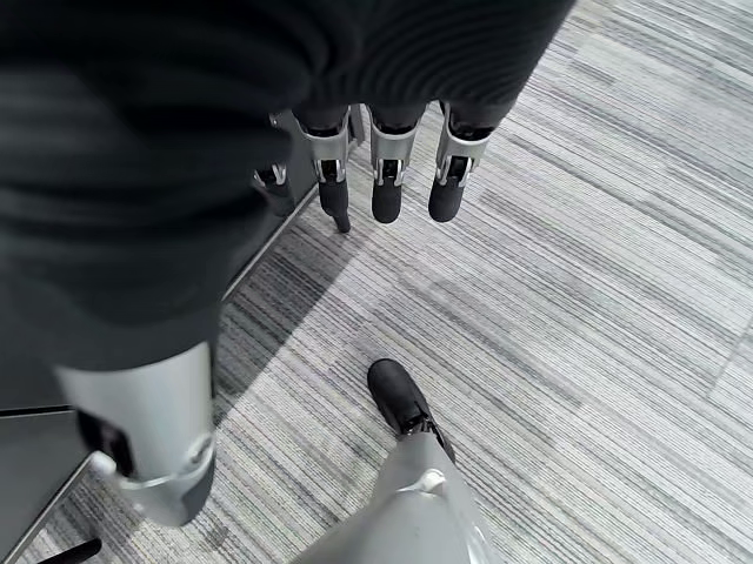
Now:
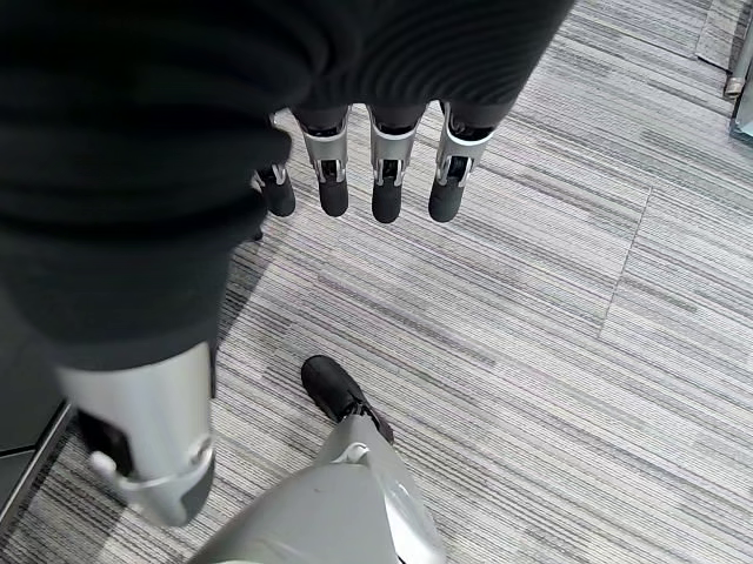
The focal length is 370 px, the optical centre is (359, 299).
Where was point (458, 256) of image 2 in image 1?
[556, 281]
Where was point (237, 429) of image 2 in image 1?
[296, 416]
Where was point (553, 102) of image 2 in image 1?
[691, 126]
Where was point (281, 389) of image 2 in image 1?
[346, 386]
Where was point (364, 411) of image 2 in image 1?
[429, 428]
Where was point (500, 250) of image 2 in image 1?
[606, 281]
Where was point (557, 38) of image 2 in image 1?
[703, 57]
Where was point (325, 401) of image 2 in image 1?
[389, 408]
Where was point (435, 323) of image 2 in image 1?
[519, 349]
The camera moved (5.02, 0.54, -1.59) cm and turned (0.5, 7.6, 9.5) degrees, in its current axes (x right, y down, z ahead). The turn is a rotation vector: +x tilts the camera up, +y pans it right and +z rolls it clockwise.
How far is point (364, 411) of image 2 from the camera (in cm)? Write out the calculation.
Same point in image 1: (429, 428)
Lens distortion: small
With the camera's turn undone = (429, 428) rotated by (-0.5, -7.6, -9.5) degrees = (400, 420)
Parallax in x = 400 - 364 = 36 px
Pixels from centre = 400 - 359 = 41 px
Depth = (focal length * move right - pixels from centre * move ahead) / parallax = (370 * 5.02 - 41 * (-1.59)) / 36 = (1857.4 - (-65.19)) / 36 = 1922.59 / 36 = 53.4 cm
